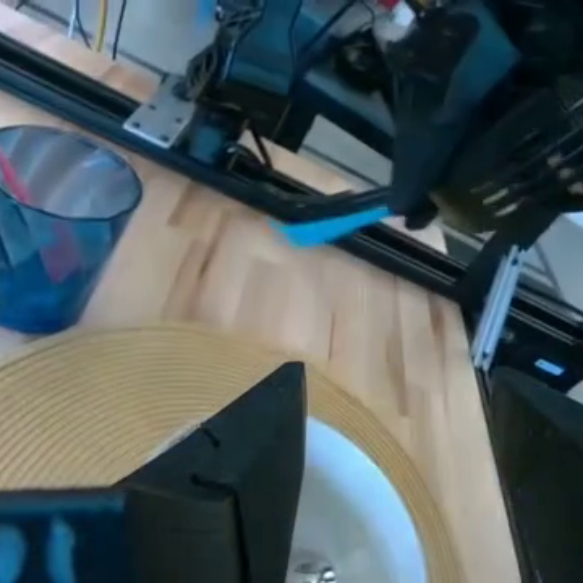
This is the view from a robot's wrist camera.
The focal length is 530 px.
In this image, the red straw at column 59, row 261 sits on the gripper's left.
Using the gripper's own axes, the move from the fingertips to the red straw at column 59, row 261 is 7.4 inches to the left, 1.2 inches down and 7.9 inches forward.
